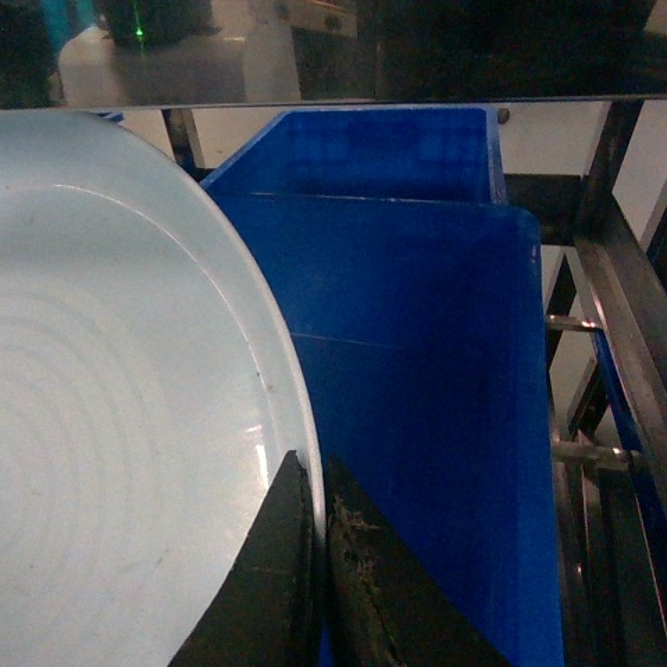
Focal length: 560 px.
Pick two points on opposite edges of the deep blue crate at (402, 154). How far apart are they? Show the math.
True size ≈ 32.6 cm
Opposite edges: (235, 154), (499, 154)
Size in the image = 499 − 235 = 264 px
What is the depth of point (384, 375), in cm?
53.8
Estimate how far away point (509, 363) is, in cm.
33.4
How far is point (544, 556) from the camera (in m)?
0.229
